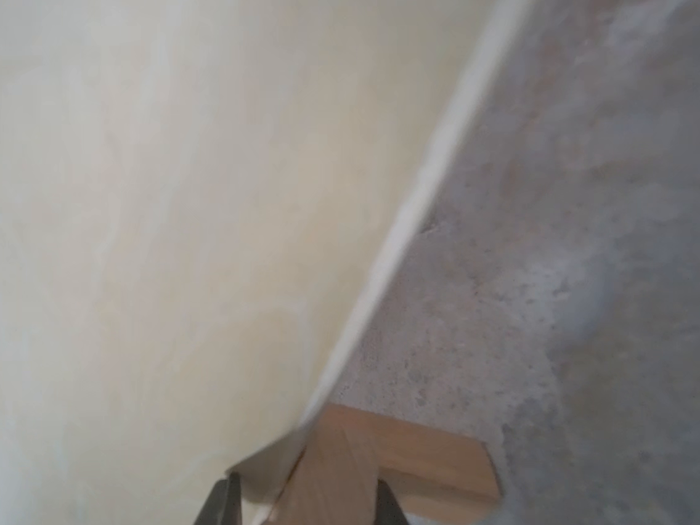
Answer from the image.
Question: Find the depth of the spot at pixel [509, 353]. Use m.
Answer: 0.108

Question: distance camera the spot at pixel [532, 464]
Use m.
Answer: 0.101

Question: Compared with the spot at pixel [527, 231], is the spot at pixel [288, 523] closer to the camera?
Answer: yes

Question: How far off is the spot at pixel [436, 365] from whoever took this picture, in m?
Answer: 0.135

Question: What's the distance to the spot at pixel [553, 268] from the camera position, in m?
Answer: 0.096

Question: Kindly provide the distance between the spot at pixel [553, 268] and the spot at pixel [527, 231]. Use m.
Answer: 0.011

Question: I want to know how far the spot at pixel [694, 122] is from the camera. Use m.
Answer: 0.072

Question: What's the 3D distance the spot at pixel [532, 464] to the spot at pixel [509, 353], in m?
Answer: 0.023

